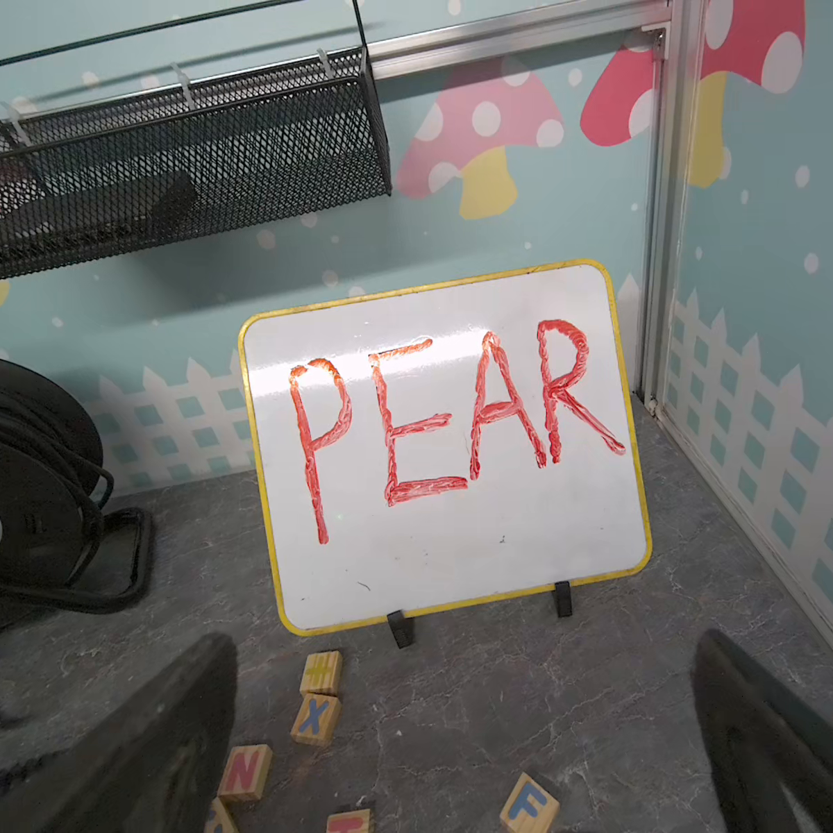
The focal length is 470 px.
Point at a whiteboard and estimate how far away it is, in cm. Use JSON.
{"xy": [444, 448], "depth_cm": 43.7}
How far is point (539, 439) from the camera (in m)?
0.440
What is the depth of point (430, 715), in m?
0.387
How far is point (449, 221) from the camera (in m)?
0.586
